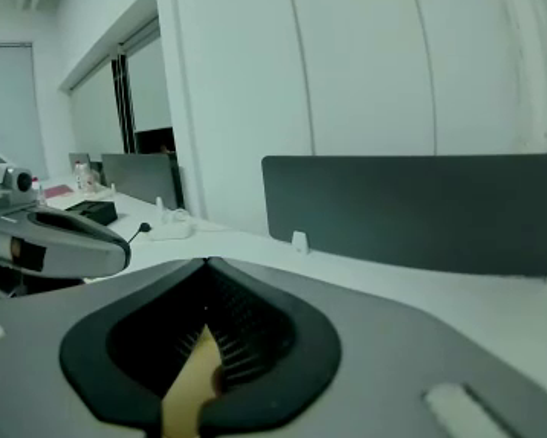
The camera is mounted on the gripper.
Operator: Looking from the camera, how much further away is the spot at pixel (122, 41) than the spot at pixel (309, 43), in centimetres? Format: JSON
Robot: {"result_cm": 46.3}
Operator: How far are the spot at pixel (387, 280) and the spot at pixel (268, 142) from each other, in centimetres? Format: JSON
Robot: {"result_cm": 47.1}
Operator: Please tell me the depth of the spot at pixel (64, 17) as seen from the camera. Report lengths in centimetres. Format: JSON
Robot: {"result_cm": 98.6}
Operator: Depth estimate for the spot at pixel (193, 225), please. Report lengths in centimetres. Format: JSON
Robot: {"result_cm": 79.4}
